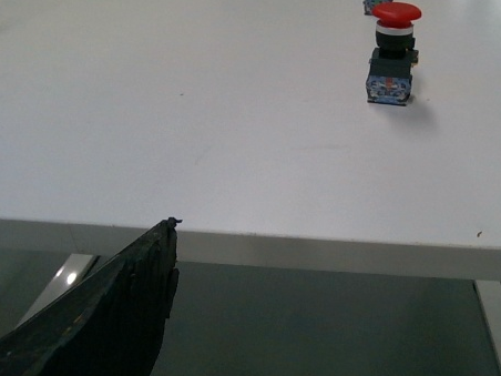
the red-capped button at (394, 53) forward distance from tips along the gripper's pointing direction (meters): 0.262
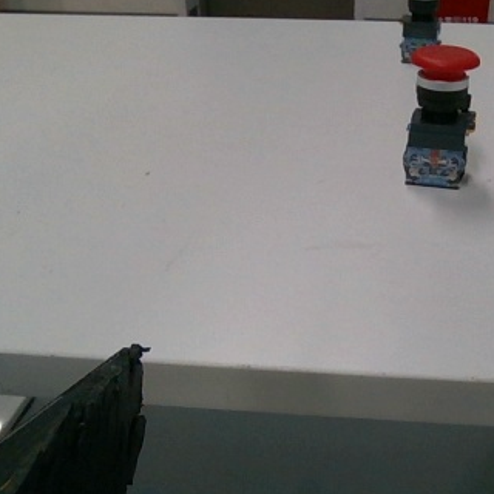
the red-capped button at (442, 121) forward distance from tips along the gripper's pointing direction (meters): 0.263
